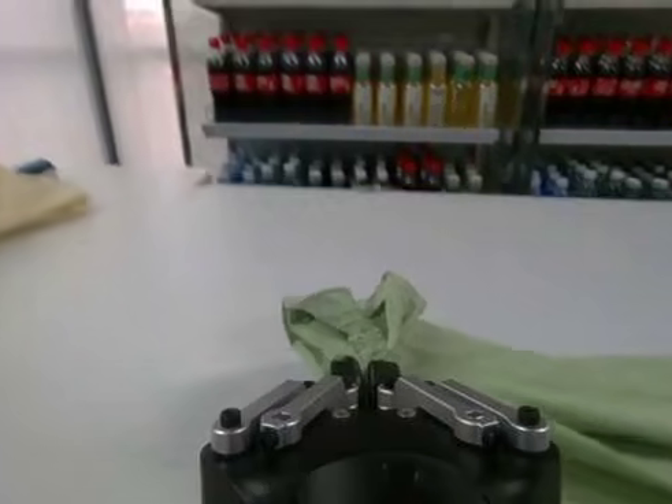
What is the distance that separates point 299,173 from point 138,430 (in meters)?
1.210

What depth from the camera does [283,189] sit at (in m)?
0.611

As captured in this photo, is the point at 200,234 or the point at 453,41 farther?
the point at 453,41

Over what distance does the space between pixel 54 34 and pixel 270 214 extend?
75.81 inches

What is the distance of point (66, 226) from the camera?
0.504 meters

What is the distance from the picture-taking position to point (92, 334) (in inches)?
13.30

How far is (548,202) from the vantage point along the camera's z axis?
577 mm

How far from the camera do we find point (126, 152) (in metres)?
2.148

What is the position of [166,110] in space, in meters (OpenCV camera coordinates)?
(-0.775, -0.646, 2.053)

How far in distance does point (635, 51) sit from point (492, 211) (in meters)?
1.090

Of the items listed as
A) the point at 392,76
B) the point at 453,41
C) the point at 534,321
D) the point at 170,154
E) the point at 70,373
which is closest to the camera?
the point at 70,373

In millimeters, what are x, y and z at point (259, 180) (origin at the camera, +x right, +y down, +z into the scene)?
(-243, -228, 1430)

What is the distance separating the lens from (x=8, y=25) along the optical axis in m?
1.847

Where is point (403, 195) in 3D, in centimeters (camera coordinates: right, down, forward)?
(8.9, -7.5, 59.6)

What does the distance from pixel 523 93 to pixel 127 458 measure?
124.3cm

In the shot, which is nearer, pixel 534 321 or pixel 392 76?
pixel 534 321

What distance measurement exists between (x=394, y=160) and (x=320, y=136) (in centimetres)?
30.4

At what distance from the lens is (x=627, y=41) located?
4.176ft

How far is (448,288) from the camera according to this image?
15.77 inches

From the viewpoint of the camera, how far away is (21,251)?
1.477 feet

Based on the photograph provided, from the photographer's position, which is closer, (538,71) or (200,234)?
(200,234)

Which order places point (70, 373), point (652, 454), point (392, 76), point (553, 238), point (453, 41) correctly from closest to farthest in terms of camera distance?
point (652, 454) < point (70, 373) < point (553, 238) < point (392, 76) < point (453, 41)

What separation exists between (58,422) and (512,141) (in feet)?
4.152
